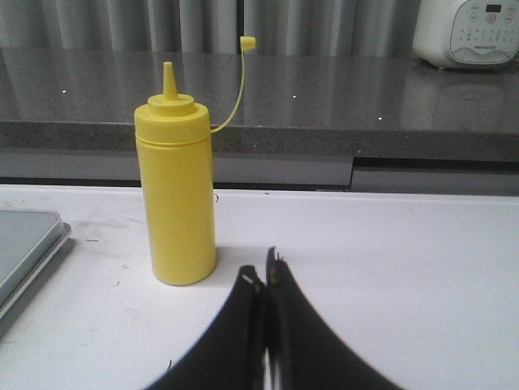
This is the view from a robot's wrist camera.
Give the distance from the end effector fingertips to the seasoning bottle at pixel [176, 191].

roughly 224 mm

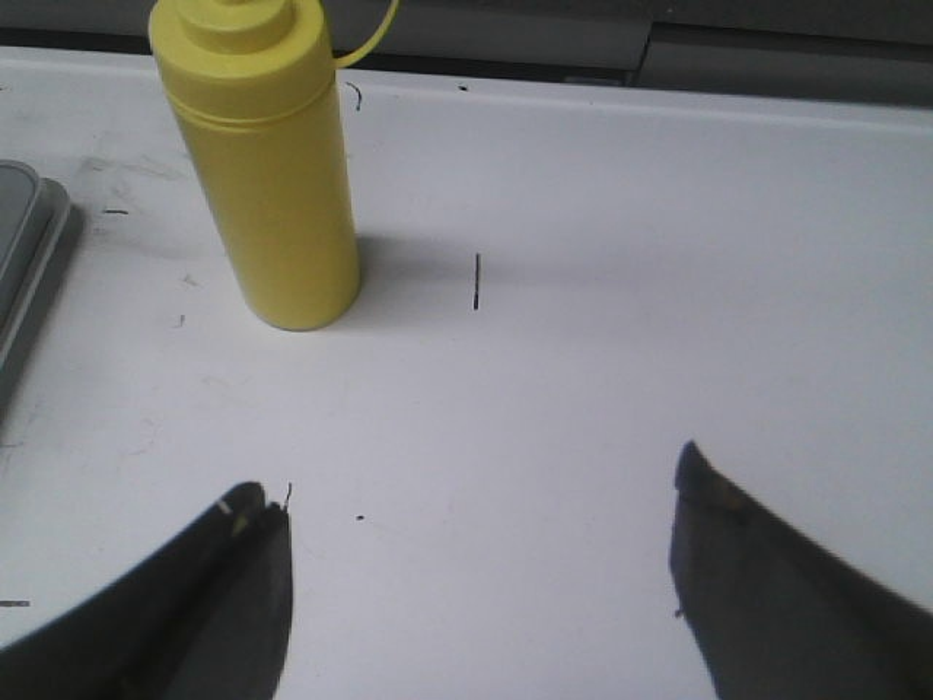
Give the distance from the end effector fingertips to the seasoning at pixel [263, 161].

roughly 189 mm

